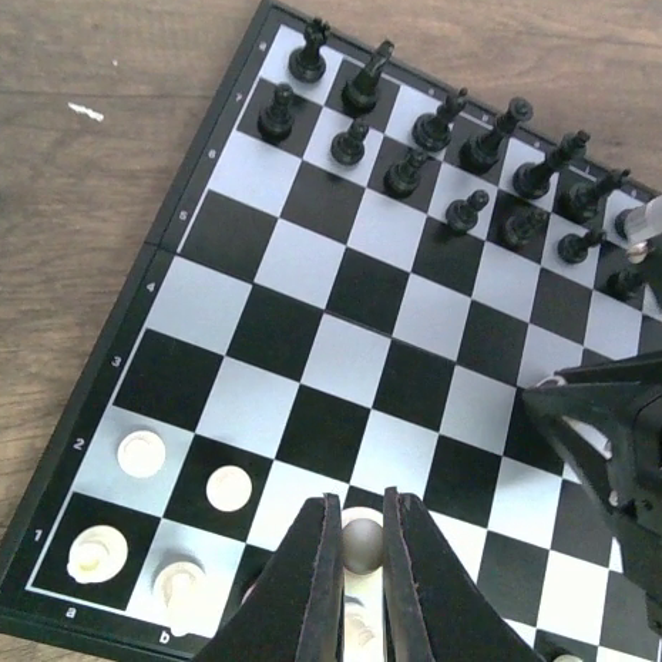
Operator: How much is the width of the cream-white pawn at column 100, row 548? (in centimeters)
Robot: Something like 1.8 cm.
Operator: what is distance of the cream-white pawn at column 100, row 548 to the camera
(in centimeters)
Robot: Around 18.2 cm.
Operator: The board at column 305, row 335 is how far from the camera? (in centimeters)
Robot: 23.1 cm or so.
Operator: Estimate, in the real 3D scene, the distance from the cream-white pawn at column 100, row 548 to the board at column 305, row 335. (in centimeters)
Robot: About 10.6 cm.
